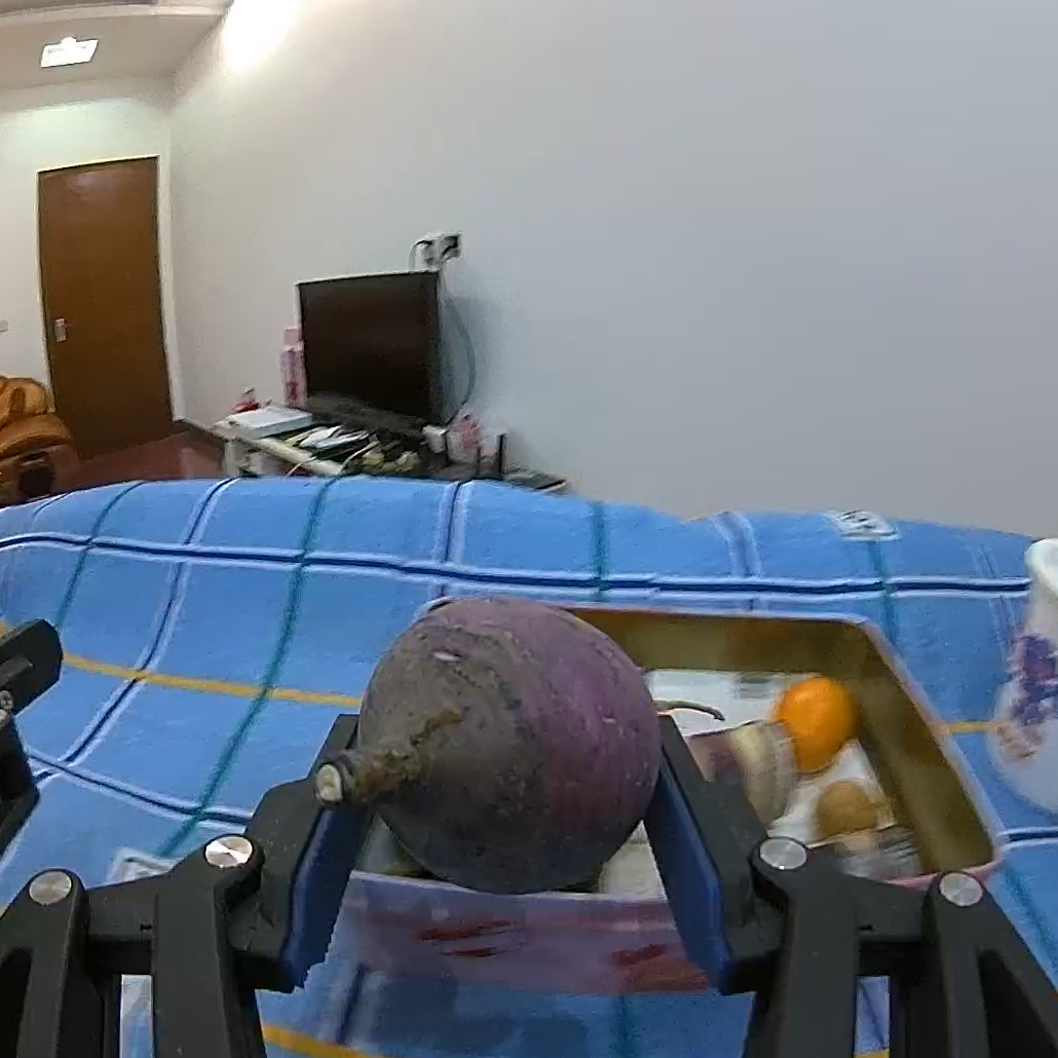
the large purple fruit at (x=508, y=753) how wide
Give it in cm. I'd estimate 4.9 centimeters.
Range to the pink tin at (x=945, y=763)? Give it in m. The camera is 0.169 meters from the pink tin at (x=945, y=763).
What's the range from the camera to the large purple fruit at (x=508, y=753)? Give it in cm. Close to 8.4 centimeters.
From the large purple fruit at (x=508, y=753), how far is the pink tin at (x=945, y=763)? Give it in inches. That's roughly 7.1 inches.
